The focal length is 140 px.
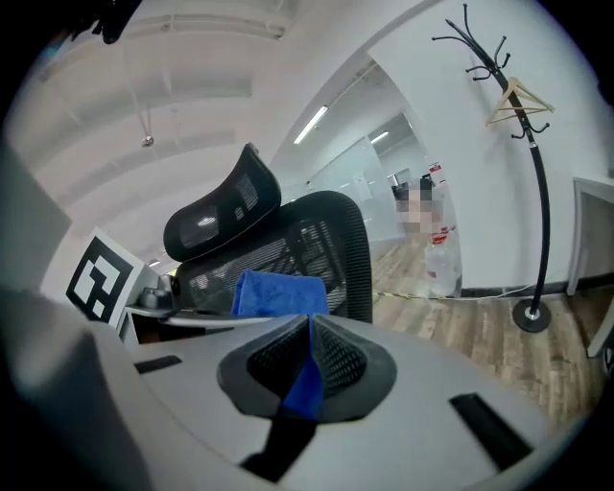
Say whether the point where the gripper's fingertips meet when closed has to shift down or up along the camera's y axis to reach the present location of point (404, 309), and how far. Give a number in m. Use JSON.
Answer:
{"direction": "down", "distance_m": 0.508}

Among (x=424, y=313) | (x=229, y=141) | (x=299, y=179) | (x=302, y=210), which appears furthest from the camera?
(x=299, y=179)

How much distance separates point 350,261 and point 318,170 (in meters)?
4.26

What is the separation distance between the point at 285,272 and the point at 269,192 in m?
0.13

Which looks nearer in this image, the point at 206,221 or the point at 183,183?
the point at 206,221

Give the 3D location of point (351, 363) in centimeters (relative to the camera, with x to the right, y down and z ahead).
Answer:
(2.1, 6.1, 6.1)

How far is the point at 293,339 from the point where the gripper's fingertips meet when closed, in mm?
26

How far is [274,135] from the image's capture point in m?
1.74

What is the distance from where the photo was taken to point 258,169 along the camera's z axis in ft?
0.60

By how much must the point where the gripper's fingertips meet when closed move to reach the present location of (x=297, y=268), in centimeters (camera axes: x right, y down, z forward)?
(-1.5, -1.3, 12.9)

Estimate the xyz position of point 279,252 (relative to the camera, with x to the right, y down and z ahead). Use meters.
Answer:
(-0.054, 0.014, 0.243)

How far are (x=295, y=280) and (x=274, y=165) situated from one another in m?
2.61

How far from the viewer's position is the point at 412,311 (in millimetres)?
1010

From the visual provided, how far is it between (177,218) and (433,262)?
1.52 metres

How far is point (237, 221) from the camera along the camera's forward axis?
0.25m

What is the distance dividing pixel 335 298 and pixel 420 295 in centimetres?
137.9

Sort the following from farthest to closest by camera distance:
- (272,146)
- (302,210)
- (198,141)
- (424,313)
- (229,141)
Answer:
(229,141), (198,141), (272,146), (424,313), (302,210)

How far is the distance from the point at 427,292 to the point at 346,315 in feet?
4.54

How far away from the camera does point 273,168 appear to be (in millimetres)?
2365

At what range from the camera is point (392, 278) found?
162.0 centimetres

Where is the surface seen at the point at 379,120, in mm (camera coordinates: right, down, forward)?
(1321, -2417, 2152)

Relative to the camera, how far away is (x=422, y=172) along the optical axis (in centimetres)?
394.7

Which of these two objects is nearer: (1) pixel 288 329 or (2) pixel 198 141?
(1) pixel 288 329

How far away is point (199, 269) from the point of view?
0.30 meters

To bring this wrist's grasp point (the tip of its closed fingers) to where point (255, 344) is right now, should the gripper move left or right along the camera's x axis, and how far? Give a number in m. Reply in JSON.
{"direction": "left", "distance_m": 0.020}

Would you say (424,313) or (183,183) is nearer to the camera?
(424,313)

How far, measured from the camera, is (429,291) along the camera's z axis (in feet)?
3.61
